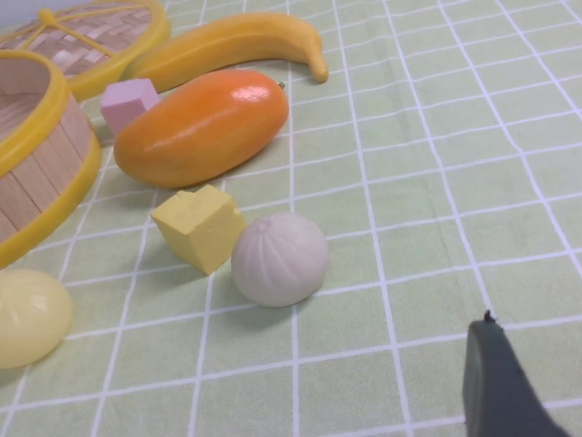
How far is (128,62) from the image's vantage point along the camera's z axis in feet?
1.765

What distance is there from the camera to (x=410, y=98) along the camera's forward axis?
1.348 feet

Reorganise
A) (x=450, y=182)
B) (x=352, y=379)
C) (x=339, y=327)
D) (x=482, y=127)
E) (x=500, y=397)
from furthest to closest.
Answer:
(x=482, y=127)
(x=450, y=182)
(x=339, y=327)
(x=352, y=379)
(x=500, y=397)

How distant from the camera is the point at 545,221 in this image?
0.291 metres

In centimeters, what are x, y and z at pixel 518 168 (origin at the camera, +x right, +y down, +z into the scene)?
(13.8, -3.0, 32.7)

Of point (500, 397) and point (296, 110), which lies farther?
point (296, 110)

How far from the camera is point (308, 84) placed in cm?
46.3

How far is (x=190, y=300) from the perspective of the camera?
1.026ft

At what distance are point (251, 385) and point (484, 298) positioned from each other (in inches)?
4.75

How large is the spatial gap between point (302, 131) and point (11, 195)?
0.198 m

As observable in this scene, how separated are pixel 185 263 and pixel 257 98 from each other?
0.121 metres

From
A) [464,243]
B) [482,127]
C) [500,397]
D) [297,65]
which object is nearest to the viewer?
[500,397]

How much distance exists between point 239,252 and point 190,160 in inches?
4.42

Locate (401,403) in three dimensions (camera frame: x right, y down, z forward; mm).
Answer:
(48, 81, 237)

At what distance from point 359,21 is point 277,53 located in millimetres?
93

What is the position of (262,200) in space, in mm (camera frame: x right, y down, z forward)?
(-19, -12, 363)

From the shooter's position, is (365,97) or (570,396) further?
(365,97)

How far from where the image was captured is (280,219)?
0.924ft

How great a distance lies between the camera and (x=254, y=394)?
258 millimetres

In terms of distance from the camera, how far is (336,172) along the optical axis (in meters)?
0.366

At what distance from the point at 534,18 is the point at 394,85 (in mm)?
140

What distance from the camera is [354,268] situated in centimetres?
30.0

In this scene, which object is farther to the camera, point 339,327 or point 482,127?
point 482,127
